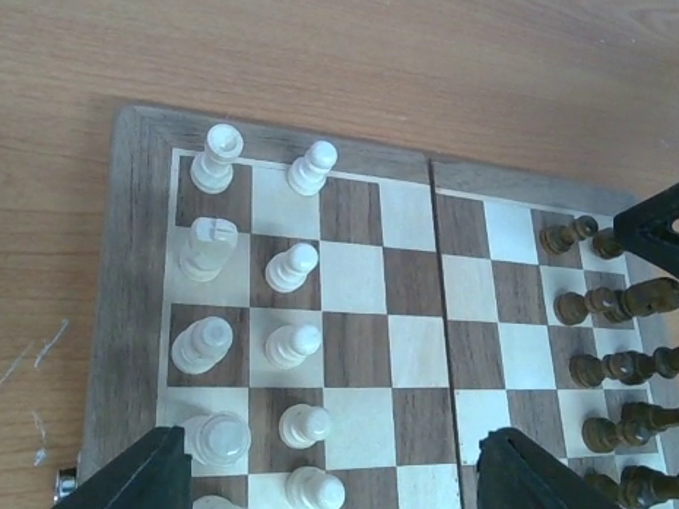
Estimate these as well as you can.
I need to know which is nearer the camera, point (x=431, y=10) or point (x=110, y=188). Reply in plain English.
In this photo, of point (x=431, y=10) and point (x=110, y=188), the one closer to the camera is point (x=110, y=188).
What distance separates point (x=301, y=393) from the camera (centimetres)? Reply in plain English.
Point (x=301, y=393) is at a depth of 21.9 cm.
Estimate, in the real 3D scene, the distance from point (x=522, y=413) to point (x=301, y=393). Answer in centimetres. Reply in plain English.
Point (x=301, y=393) lies at a distance from point (x=522, y=413) of about 10.4 cm.
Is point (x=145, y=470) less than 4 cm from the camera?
no
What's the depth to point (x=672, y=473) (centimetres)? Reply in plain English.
The image puts point (x=672, y=473) at a depth of 28.1 cm.
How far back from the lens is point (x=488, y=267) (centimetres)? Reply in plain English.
From where the picture was taken, point (x=488, y=267) is about 27.3 cm away.
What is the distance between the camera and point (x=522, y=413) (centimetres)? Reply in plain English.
Point (x=522, y=413) sits 25.6 cm from the camera.
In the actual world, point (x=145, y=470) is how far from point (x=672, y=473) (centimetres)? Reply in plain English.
Taking depth into account, point (x=145, y=470) and point (x=672, y=473) are 29.2 cm apart.
